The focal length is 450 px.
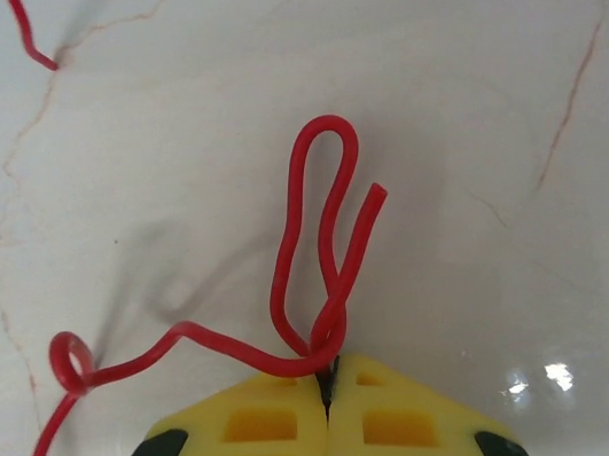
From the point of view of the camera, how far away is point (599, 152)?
8.4cm

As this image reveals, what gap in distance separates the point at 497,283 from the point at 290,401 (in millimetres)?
48

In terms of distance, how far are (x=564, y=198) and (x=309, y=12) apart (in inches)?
2.46

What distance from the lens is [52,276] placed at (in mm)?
105

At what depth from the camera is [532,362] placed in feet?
0.30

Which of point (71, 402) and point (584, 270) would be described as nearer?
point (584, 270)

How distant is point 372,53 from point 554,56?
0.114 feet

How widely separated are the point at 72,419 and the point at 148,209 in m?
0.06

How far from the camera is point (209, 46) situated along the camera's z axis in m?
0.09

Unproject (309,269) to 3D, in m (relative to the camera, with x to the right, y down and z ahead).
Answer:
(0.001, 0.009, 0.096)

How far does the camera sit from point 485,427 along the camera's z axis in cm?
6.4

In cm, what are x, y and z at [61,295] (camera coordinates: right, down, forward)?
(-5.5, 1.5, 10.5)

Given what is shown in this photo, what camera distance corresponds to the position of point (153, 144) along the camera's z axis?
0.317ft

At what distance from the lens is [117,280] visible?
102 millimetres

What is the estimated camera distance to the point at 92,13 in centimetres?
9.5

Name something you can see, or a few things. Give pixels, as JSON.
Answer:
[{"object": "red wire", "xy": [326, 123]}]
